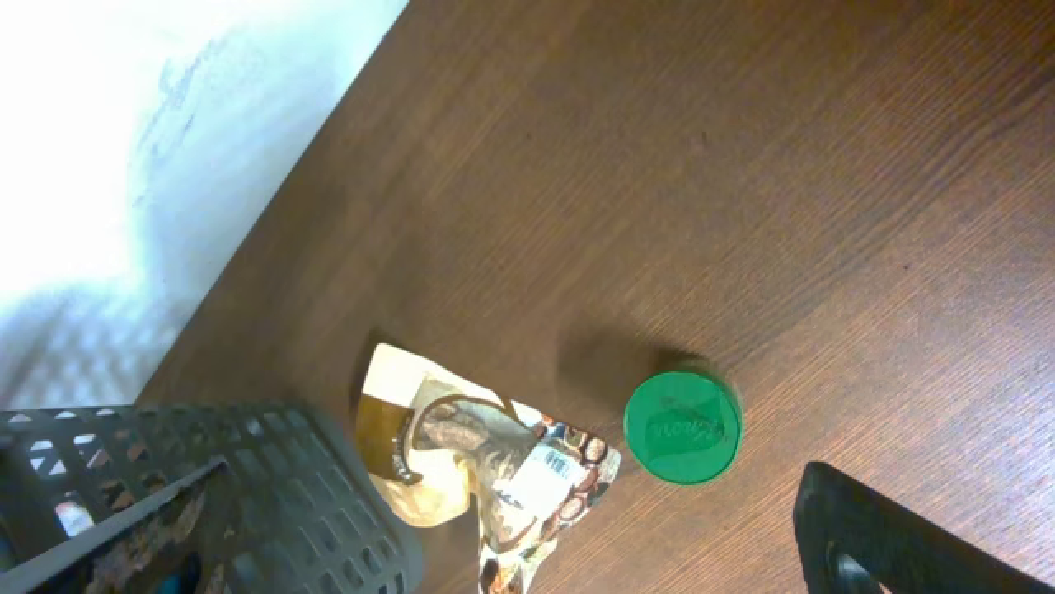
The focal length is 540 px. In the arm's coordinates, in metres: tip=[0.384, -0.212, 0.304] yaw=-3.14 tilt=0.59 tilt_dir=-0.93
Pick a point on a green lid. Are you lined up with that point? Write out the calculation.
Green lid: at (683, 419)
Going straight down, the gripper lands at: (672, 369)
Gap right in the image ~ 0.005 m
Gap up in the image ~ -0.028 m
Image right, in the arm's axes = (cos(yaw), sin(yaw)) = (cos(-3.14), sin(-3.14)) = (-1.000, -0.002)
Image up, in the arm's axes = (-sin(yaw), cos(yaw)) = (0.002, -1.000)
Move = gap right * image right + gap up * image up = 0.005 * (-1.000, -0.002) + (-0.028) * (0.002, -1.000) = (-0.005, 0.028) m
Target = tip + move = (0.384, -0.212) + (-0.005, 0.028) = (0.379, -0.184) m
Length of the move = sqrt((-0.005)**2 + 0.028**2) = 0.028 m
Lined up (within 0.02 m)? 0.028 >= 0.02, so no
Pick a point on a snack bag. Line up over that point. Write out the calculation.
Snack bag: at (452, 443)
Going straight down, the gripper lands at: (672, 369)
Gap right in the image ~ -0.173 m
Gap up in the image ~ -0.070 m
Image right, in the arm's axes = (cos(yaw), sin(yaw)) = (cos(-3.14), sin(-3.14)) = (-1.000, -0.002)
Image up, in the arm's axes = (-sin(yaw), cos(yaw)) = (0.002, -1.000)
Move = gap right * image right + gap up * image up = -0.173 * (-1.000, -0.002) + (-0.070) * (0.002, -1.000) = (0.173, 0.070) m
Target = tip + move = (0.384, -0.212) + (0.173, 0.070) = (0.557, -0.142) m
Length of the move = sqrt(0.173**2 + 0.070**2) = 0.187 m
Already lined up (within 0.02 m)? 0.187 >= 0.02, so no
